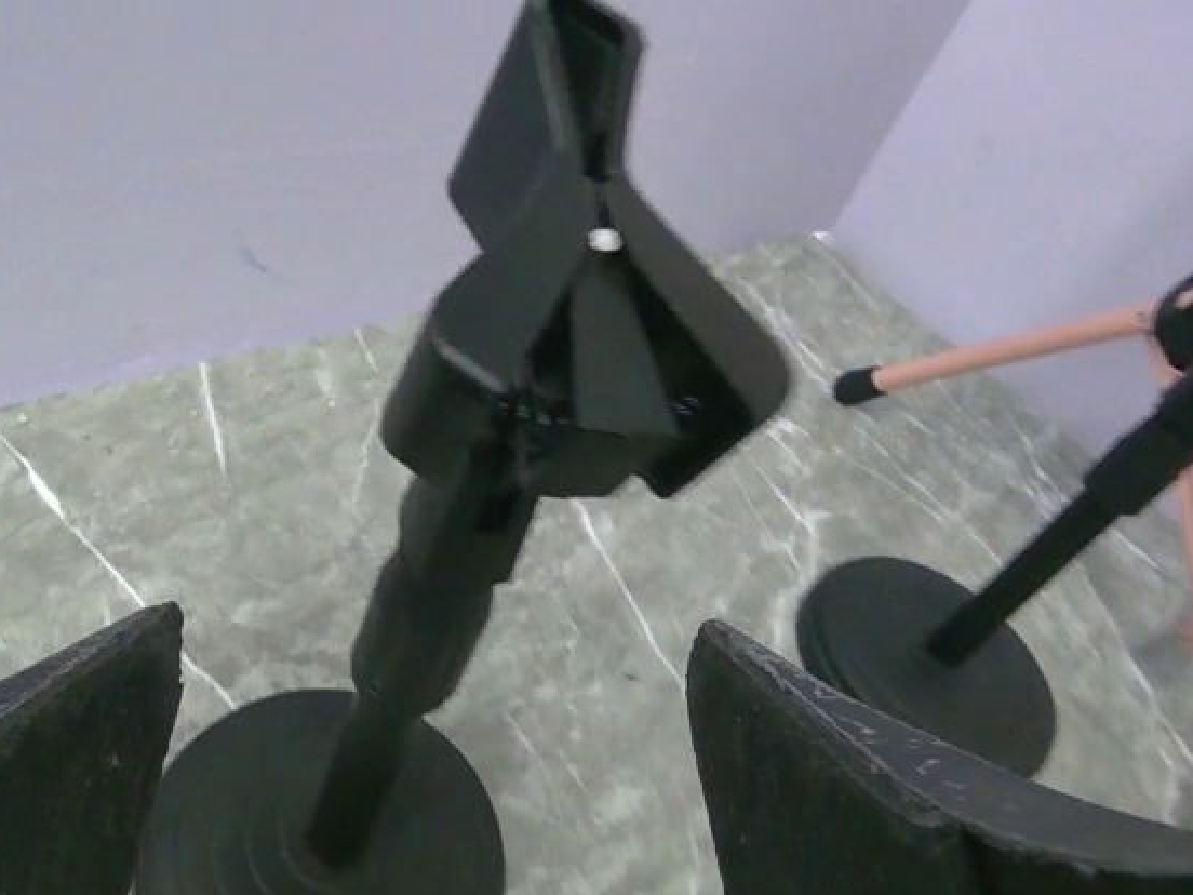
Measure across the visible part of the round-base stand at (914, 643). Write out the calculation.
True span ≈ 11.4 cm
Endpoints: (808, 594), (1053, 708)
Apparent span = √((1053 − 808)² + (708 − 594)²) = 270 px
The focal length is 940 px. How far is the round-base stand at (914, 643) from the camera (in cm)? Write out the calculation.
Depth = focal length × true span ÷ apparent span = 940 × 11.4 ÷ 270 = 39.7 cm
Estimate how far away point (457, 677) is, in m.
0.198
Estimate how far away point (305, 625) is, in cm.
33.8
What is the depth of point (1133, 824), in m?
0.074
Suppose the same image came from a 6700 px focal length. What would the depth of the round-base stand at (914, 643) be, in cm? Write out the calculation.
Depth = focal length × true span ÷ apparent span = 6700 × 11.4 ÷ 270 = 282.9 cm
